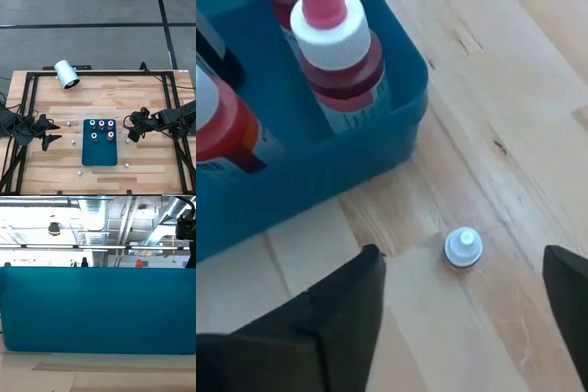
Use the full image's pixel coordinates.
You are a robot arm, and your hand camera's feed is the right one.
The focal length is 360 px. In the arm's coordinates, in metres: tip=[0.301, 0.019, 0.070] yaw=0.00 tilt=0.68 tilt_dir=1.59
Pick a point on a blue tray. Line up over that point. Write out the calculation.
Blue tray: pixel (246, 207)
Spot straight below the gripper: (452, 283)
Gap right in the image ≈ -0.094 m
Gap up in the image ≈ 0.029 m
Image right, in the arm's axes = (cos(yaw), sin(yaw)) = (cos(0.00), sin(0.00)) = (1.000, 0.000)
Image up, in the arm's axes = (-sin(yaw), cos(yaw)) = (0.000, 1.000)
Move = gap right * image right + gap up * image up = -0.094 * (1.000, 0.000) + 0.029 * (0.000, 1.000) = (-0.094, 0.029) m
New position = tip + move = (0.301, 0.019) + (-0.094, 0.029) = (0.207, 0.048) m
Distance to move = sqrt((-0.094)^2 + 0.029^2) = 0.098 m
Lined up before moving (within 0.02 m)? 0.098 >= 0.02, so no
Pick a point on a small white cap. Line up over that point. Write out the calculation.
Small white cap: pixel (462, 247)
Spot straight below the gripper: (452, 283)
Gap right in the image ≈ 0.003 m
Gap up in the image ≈ 0.013 m
Image right, in the arm's axes = (cos(yaw), sin(yaw)) = (cos(0.00), sin(0.00)) = (1.000, 0.000)
Image up, in the arm's axes = (-sin(yaw), cos(yaw)) = (0.000, 1.000)
Move = gap right * image right + gap up * image up = 0.003 * (1.000, 0.000) + 0.013 * (0.000, 1.000) = (0.003, 0.013) m
New position = tip + move = (0.301, 0.019) + (0.003, 0.013) = (0.304, 0.032) m
Distance to move = sqrt(0.003^2 + 0.013^2) = 0.013 m
Lined up before moving (within 0.02 m)? 0.013 < 0.02, so yes
